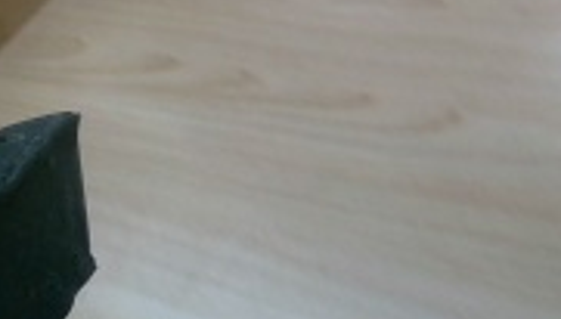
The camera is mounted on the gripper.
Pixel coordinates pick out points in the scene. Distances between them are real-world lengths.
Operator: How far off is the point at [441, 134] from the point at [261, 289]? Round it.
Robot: My estimate is 0.08 m.
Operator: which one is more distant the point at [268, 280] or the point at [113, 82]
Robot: I'd go with the point at [113, 82].
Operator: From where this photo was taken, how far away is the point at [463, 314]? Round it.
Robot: 0.19 m or so.
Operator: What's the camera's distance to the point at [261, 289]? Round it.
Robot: 0.21 m or so.
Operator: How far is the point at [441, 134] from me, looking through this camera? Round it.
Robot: Approximately 0.23 m.
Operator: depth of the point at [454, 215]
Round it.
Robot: Depth: 0.21 m.
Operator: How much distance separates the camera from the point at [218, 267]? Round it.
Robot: Looks like 0.22 m.
